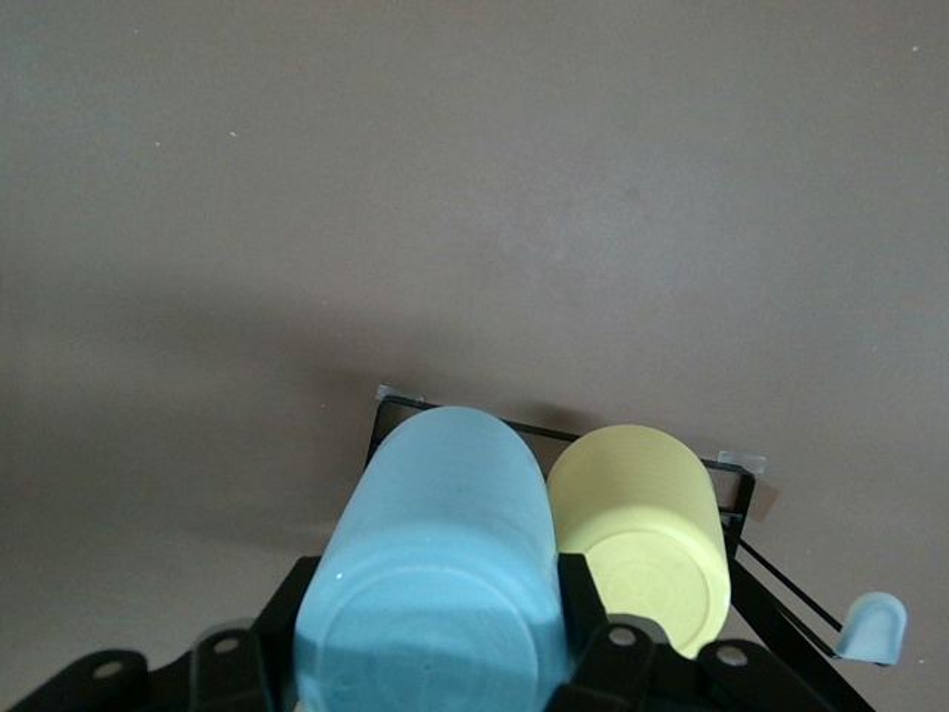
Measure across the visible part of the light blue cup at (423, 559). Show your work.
Actual size ≈ 5.1 cm
Endpoints: (323, 559), (555, 559)
Apparent size = 555 - 323 = 232 px
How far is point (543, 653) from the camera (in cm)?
11.5
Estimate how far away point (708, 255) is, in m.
0.332
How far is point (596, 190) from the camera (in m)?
0.323
